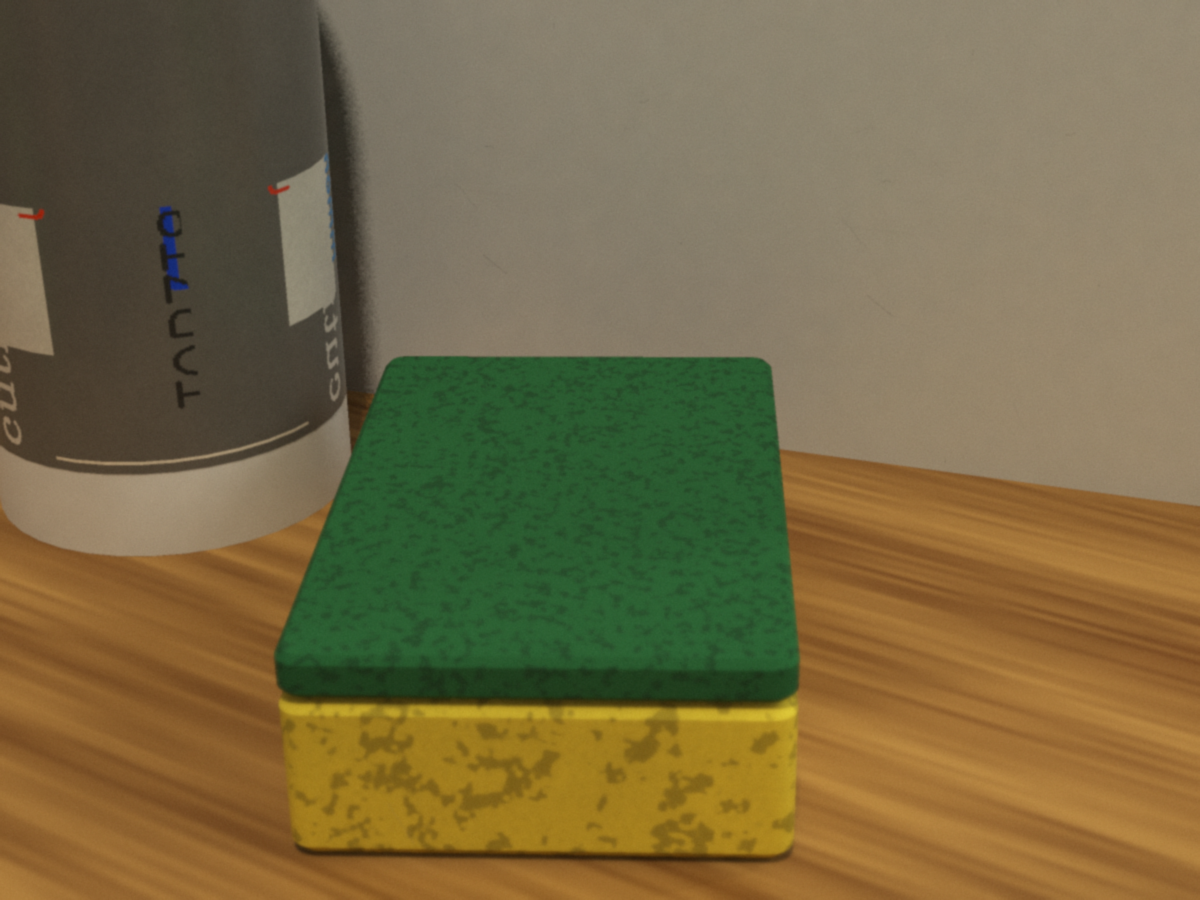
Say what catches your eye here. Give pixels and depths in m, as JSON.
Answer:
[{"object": "sponge", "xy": [550, 616], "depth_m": 0.235}]

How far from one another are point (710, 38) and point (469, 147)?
5.1cm

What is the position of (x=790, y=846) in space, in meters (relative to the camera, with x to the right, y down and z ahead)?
(0.024, 0.049, 0.236)

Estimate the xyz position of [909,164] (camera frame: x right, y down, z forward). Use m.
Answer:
(0.052, -0.048, 0.319)

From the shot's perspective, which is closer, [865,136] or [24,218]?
[24,218]

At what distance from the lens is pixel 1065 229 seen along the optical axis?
0.314 meters

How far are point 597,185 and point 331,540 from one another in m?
0.111

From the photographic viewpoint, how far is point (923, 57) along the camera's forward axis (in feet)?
1.020

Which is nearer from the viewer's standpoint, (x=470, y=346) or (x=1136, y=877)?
(x=1136, y=877)

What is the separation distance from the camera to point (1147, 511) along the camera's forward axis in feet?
1.062

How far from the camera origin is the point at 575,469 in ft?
0.896

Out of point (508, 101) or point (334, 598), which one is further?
point (508, 101)

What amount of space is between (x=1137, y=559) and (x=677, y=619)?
108mm

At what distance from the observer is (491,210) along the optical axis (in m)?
0.350

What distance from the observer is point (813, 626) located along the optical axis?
0.290 metres

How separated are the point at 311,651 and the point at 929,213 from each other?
0.145 m

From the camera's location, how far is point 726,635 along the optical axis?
0.754 ft

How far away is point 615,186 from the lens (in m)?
0.339
